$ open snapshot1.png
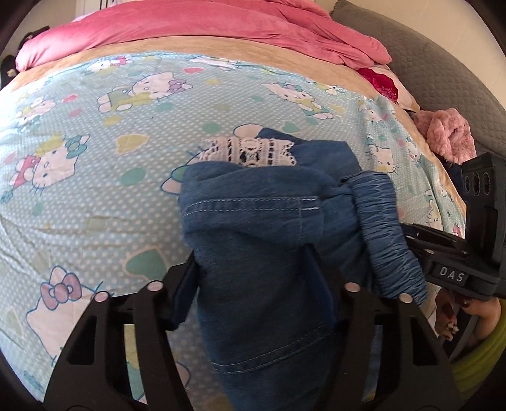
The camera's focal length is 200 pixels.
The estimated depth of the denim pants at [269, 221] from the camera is 10 cm.
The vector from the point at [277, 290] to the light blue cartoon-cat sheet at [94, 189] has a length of 16 cm.
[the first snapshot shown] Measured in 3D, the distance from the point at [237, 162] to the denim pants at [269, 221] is 5 cm.
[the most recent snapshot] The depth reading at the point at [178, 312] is 6 cm.
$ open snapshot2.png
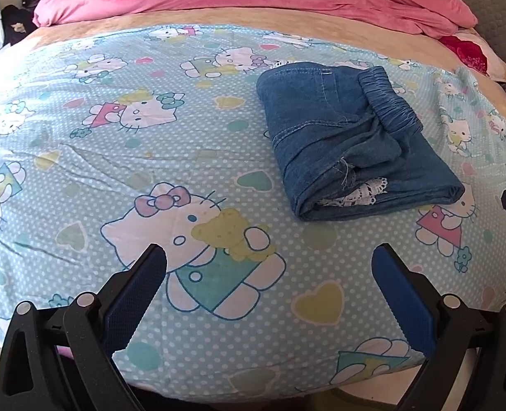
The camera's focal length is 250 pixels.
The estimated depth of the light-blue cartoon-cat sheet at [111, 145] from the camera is 23 cm.
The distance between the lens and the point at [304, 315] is 16 cm.
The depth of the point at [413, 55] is 50 cm.
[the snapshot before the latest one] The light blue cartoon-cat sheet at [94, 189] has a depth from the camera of 12 cm.
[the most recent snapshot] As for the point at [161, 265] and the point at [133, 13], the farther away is the point at [133, 13].
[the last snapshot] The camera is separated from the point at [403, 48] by 52 cm.
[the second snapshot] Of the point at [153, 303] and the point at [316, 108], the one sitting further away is the point at [316, 108].
